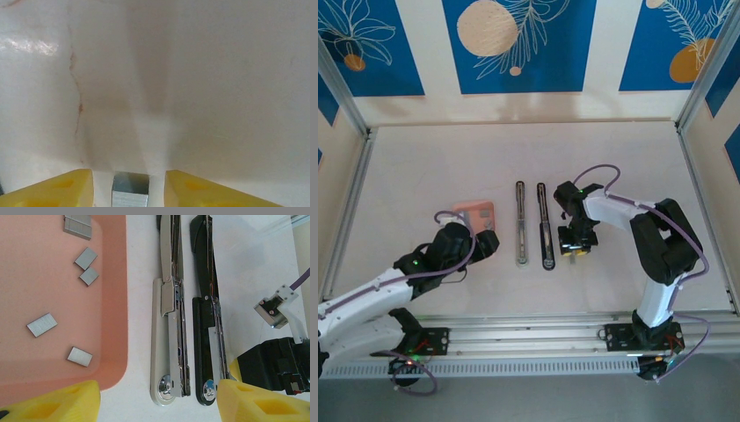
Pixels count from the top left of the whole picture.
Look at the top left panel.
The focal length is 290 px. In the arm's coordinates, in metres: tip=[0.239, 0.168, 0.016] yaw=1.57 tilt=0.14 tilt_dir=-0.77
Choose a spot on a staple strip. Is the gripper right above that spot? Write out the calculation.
Staple strip: pixel (130, 204)
Where the gripper would land: (130, 172)
Error right in the image ≈ 0.000 m
Error up in the image ≈ -0.017 m
Image right, in the arm's axes = (cos(yaw), sin(yaw)) = (cos(1.57), sin(1.57)) = (0.001, 1.000)
Image up, in the arm's axes = (-sin(yaw), cos(yaw)) = (-1.000, 0.001)
Move = error right × image right + error up × image up = 0.000 × (0.001, 1.000) + (-0.017) × (-1.000, 0.001) = (0.017, 0.000) m
New position = tip + move = (0.239, 0.168) + (0.017, 0.000) = (0.256, 0.168) m
Length of the move = √(0.017² + 0.000²) = 0.017 m
Lined up (within 0.02 m)? 0.017 < 0.02, so yes
